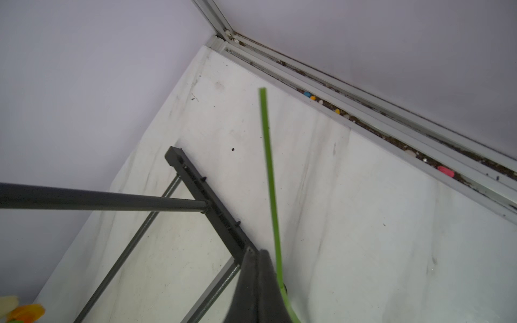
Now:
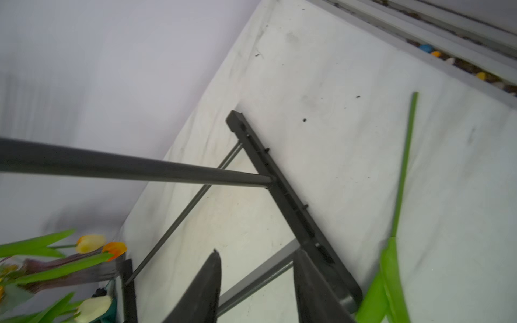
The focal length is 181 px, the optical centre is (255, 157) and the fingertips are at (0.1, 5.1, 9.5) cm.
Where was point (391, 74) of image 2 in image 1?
[287, 111]
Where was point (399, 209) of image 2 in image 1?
[302, 209]
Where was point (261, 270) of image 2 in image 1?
[203, 297]
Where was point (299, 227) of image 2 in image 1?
[232, 243]
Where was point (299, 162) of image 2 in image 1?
[231, 185]
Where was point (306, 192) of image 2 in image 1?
[238, 210]
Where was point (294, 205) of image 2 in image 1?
[227, 223]
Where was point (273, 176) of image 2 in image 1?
[208, 201]
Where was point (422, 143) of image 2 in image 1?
[310, 158]
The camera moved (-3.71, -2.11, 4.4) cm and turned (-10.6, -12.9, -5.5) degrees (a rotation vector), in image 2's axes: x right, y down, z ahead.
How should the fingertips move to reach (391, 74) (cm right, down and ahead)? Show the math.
In image 1: (287, 111)
Lens distortion: small
Corrected for the turn = (287, 111) rotated by (10.6, 12.9, 5.5) degrees = (342, 74)
Shift in x = 342 - 391 = -49 px
Pixels from centre = 342 - 255 = 87 px
Depth = (focal length · move right - pixels from centre · move ahead) / shift = (181 · (-3.71) - 87 · 4.4) / (-49) = (-671.51 - 382.8) / (-49) = -1054.31 / (-49) = 21.5 cm
Right of the camera ≈ 16.1 cm
Down from the camera ≈ -9.2 cm
From the fingertips = (right, down, depth) - fingertips = (16.1, -9.2, 21.5) - (0.1, 5.1, 9.5) = (16.0, -14.3, 12.0) cm
Between the fingers? no
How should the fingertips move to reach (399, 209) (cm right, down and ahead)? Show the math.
In image 1: (302, 209)
Lens distortion: small
Corrected for the turn = (302, 209) rotated by (10.6, 12.9, 5.5) degrees = (342, 183)
Shift in x = 342 - 399 = -57 px
Pixels from centre = 342 - 255 = 87 px
Depth = (focal length · move right - pixels from centre · move ahead) / shift = (181 · (-3.71) - 87 · 4.4) / (-57) = (-671.51 - 382.8) / (-57) = -1054.31 / (-57) = 18.5 cm
Right of the camera ≈ 14.7 cm
Down from the camera ≈ 5.0 cm
From the fingertips = (right, down, depth) - fingertips = (14.7, 5.0, 18.5) - (0.1, 5.1, 9.5) = (14.6, -0.1, 9.0) cm
Between the fingers? no
